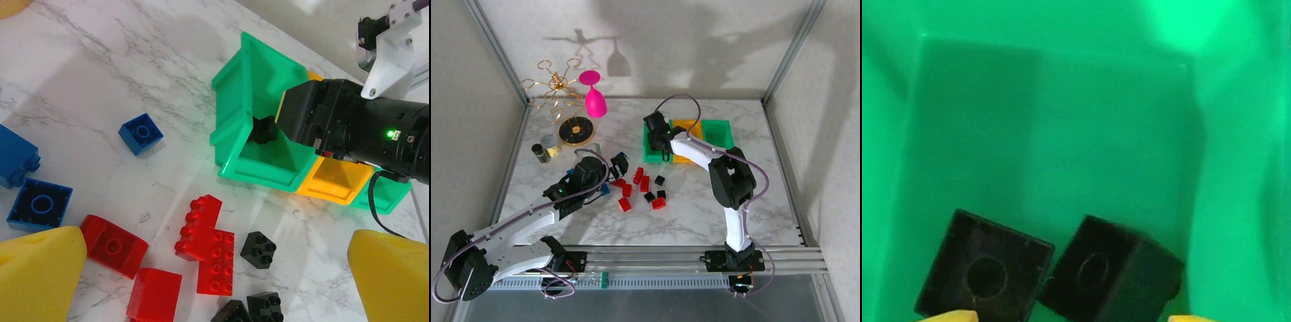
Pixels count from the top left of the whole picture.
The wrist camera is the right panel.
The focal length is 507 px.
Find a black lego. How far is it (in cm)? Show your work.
Location: (1113, 282)
Opposite edges: (1064, 253), (1162, 311)
Apparent size = √((1162 - 1064)² + (311 - 253)²) = 114 px
Physical size ≈ 3.4 cm
Distance from the camera = focal length × physical size / apparent size = 507 × 3.4 / 114 = 15.1 cm
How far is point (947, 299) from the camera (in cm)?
14.4
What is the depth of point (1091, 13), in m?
0.157
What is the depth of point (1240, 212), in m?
0.126
